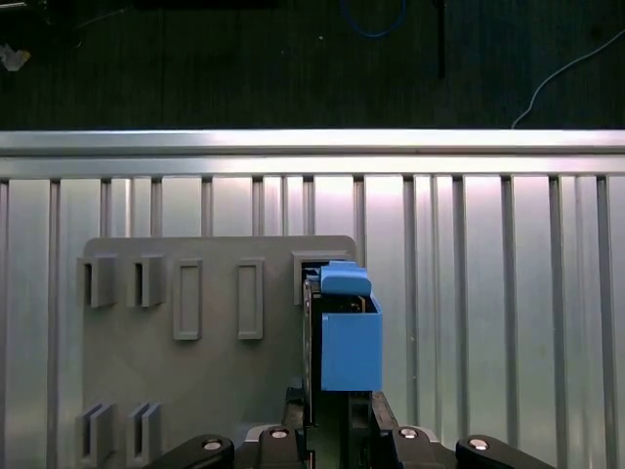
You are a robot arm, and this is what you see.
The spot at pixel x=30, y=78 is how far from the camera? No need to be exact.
The distance between the camera and the spot at pixel x=30, y=78 comes out to 113 cm.
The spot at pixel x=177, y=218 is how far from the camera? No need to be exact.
The distance between the camera and the spot at pixel x=177, y=218 comes out to 30 cm.
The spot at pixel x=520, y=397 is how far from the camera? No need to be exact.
The distance between the camera and the spot at pixel x=520, y=397 comes out to 30 cm.
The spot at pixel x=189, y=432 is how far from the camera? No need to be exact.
The distance between the camera and the spot at pixel x=189, y=432 comes out to 29 cm.
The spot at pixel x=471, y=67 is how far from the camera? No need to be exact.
The distance between the camera and the spot at pixel x=471, y=67 comes out to 116 cm.
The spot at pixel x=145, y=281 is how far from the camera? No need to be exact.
The distance between the camera and the spot at pixel x=145, y=281 comes out to 27 cm.
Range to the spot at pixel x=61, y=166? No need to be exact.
The estimated depth of the spot at pixel x=61, y=166 from the camera is 30 cm.
